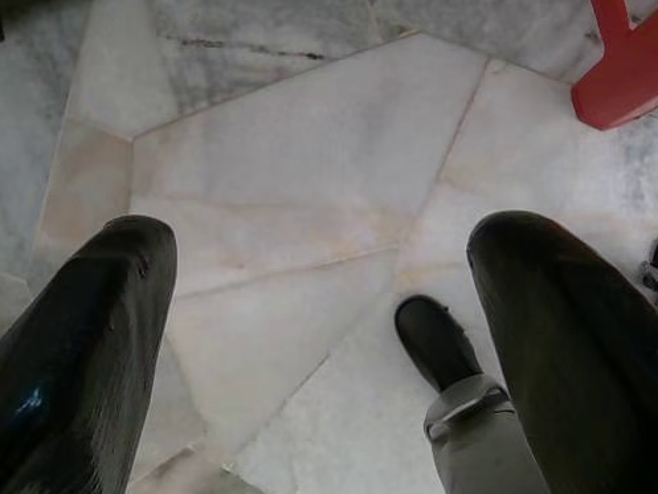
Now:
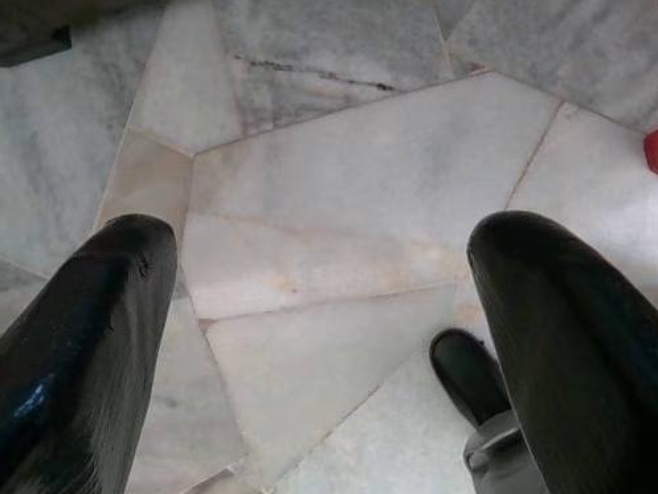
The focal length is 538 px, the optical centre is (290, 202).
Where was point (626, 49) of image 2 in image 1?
[549, 1]
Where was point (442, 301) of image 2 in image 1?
[385, 265]
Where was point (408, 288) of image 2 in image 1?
[351, 255]
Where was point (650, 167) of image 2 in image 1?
[578, 117]
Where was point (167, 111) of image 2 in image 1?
[103, 97]
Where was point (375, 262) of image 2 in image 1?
[317, 232]
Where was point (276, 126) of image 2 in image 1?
[211, 104]
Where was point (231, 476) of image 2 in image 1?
[191, 454]
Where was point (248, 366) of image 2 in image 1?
[200, 344]
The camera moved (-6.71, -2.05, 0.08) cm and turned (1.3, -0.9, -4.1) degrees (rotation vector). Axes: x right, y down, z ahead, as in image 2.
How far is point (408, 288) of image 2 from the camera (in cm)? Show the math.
Same point in image 1: (351, 255)
Lens distortion: small
With the camera's turn undone = (351, 255) rotated by (-1.3, 0.9, 4.1) degrees = (355, 272)
Disparity in x = 355 − 408 = -53 px
Pixels from centre = 355 − 290 = 65 px
Depth = (focal length × move right − pixels from centre × move ahead) ÷ disparity = (538 × (-6.71) − 65 × 0.08) ÷ (-53) = (-3609.98 − 5.2) ÷ (-53) = -3615.18 ÷ (-53) = 68.2 cm
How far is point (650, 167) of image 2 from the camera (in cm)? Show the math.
Same point in image 1: (578, 117)
Lens distortion: small
With the camera's turn undone = (578, 117) rotated by (-1.3, 0.9, 4.1) degrees = (593, 150)
Disparity in x = 593 − 650 = -57 px
Pixels from centre = 593 − 290 = 303 px
Depth = (focal length × move right − pixels from centre × move ahead) ÷ disparity = (538 × (-6.71) − 303 × 0.08) ÷ (-57) = (-3609.98 − 24.24) ÷ (-57) = -3634.22 ÷ (-57) = 63.8 cm
